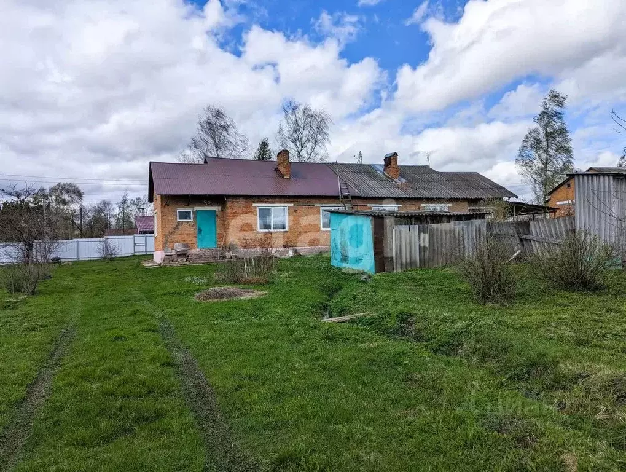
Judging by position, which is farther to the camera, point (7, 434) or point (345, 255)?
point (345, 255)

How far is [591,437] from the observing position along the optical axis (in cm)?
319

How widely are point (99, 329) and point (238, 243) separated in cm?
1342

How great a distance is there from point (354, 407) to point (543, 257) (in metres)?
7.40

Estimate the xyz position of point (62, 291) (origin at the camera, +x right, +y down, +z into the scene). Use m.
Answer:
(-8.49, 1.89, 13.41)

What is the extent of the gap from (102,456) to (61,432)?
0.76m

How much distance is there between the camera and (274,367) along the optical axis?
204 inches

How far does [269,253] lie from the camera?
54.0 feet

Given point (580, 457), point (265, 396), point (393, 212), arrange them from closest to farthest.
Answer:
1. point (580, 457)
2. point (265, 396)
3. point (393, 212)

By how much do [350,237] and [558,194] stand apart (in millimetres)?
25945

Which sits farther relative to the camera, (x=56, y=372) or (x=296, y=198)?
(x=296, y=198)

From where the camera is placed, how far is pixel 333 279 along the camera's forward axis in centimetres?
1298

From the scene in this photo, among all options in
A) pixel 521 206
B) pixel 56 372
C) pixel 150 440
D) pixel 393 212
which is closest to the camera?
pixel 150 440

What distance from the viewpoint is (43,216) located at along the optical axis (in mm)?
18453

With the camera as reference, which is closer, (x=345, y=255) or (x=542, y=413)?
(x=542, y=413)

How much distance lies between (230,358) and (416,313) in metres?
3.37

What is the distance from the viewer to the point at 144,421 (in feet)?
12.8

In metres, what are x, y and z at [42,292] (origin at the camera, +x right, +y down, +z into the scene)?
(-9.14, 1.90, 13.34)

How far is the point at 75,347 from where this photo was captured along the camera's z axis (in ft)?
21.5

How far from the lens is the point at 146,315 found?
876 cm

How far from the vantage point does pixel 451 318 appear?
6633 mm

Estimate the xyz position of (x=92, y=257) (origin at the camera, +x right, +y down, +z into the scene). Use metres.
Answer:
(-17.31, 1.66, 31.02)

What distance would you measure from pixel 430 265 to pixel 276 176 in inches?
487
